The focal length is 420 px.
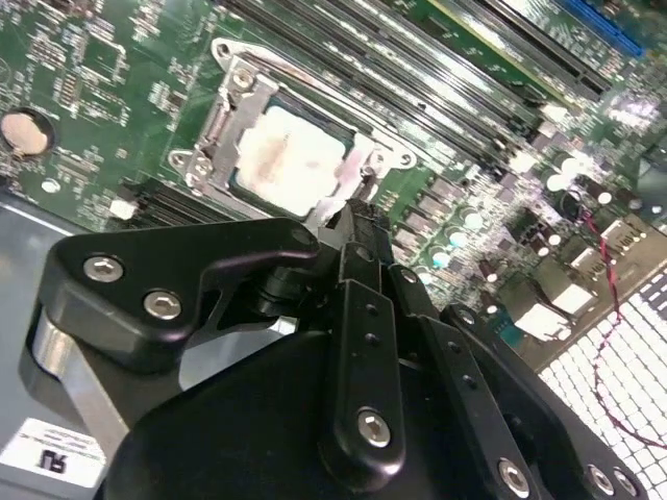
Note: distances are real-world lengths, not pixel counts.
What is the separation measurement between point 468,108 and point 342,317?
0.136 meters

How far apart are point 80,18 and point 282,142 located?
0.096 meters

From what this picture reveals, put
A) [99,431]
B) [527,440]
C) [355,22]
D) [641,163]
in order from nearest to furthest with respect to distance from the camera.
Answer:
[99,431] < [527,440] < [355,22] < [641,163]

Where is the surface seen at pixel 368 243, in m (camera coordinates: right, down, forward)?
(0.012, -0.002, 0.133)

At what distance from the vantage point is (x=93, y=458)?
0.144 meters

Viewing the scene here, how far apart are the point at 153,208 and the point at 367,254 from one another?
0.135 meters

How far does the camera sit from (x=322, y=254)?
11.6 cm

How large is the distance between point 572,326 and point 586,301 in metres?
0.016

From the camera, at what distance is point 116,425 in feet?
0.201

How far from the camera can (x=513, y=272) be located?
228 millimetres

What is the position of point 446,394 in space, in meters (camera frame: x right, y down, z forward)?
(0.022, 0.028, 0.079)

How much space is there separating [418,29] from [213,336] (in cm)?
14.4

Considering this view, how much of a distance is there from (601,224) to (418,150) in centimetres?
9.8

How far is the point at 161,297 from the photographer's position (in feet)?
0.230

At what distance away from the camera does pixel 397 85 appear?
178 millimetres

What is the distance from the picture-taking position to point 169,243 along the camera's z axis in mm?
83

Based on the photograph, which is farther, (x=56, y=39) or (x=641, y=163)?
(x=641, y=163)

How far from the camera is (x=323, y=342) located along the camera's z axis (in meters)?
0.085

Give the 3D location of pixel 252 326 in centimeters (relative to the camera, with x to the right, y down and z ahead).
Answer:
(-2.0, 2.0, 10.6)

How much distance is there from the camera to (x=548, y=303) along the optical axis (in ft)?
0.682

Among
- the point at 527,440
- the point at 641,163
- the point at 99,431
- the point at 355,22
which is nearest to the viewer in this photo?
the point at 99,431

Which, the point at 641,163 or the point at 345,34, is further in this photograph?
the point at 641,163

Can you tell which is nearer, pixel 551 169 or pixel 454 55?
pixel 454 55
